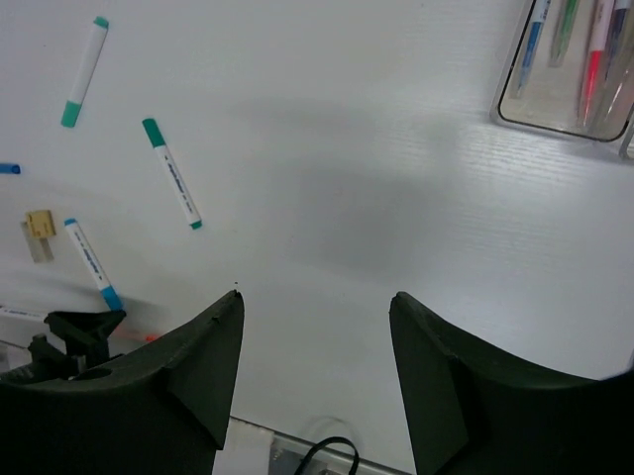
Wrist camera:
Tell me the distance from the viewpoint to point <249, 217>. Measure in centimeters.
about 39.9 centimeters
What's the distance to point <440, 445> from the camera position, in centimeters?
about 8.9 centimeters
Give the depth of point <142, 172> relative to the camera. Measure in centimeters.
about 42.2 centimeters
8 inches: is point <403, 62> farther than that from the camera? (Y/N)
Y
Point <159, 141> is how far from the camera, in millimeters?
about 401 millimeters
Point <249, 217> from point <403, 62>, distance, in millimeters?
about 204 millimeters
